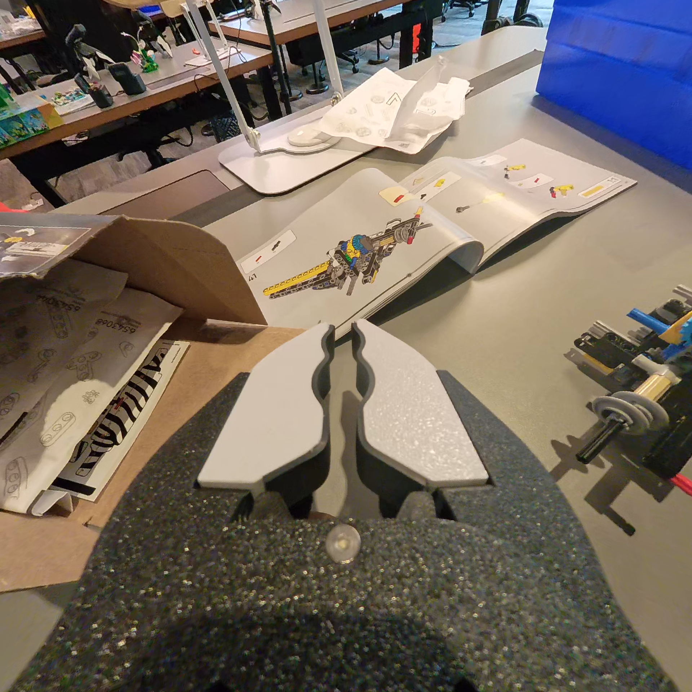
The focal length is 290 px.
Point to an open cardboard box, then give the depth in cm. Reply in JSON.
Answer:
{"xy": [209, 270], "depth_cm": 17.6}

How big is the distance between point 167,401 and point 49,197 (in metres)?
1.833

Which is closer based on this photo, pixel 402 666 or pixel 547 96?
pixel 402 666

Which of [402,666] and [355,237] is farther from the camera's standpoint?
[355,237]

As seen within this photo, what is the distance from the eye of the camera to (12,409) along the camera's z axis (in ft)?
0.508

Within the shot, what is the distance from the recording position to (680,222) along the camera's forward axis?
8.96 inches

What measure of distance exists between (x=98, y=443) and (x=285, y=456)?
7.12 inches

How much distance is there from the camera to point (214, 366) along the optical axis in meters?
0.202

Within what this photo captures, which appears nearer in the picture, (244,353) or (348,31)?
(244,353)

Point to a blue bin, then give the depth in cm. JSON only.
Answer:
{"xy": [621, 75], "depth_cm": 28.5}

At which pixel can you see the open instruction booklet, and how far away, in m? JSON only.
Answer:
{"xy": [393, 239], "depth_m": 0.211}

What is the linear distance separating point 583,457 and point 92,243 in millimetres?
277

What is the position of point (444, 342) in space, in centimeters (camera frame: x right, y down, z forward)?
(6.6, -0.3, 19.5)

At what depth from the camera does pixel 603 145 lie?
0.990 ft

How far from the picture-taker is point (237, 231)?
0.968ft

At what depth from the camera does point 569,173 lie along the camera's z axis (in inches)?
10.93

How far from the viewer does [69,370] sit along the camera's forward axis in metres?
0.173

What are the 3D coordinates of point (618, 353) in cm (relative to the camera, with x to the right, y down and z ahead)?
(14.3, 0.4, 15.3)

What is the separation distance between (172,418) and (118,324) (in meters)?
0.073

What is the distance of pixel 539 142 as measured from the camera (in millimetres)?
321
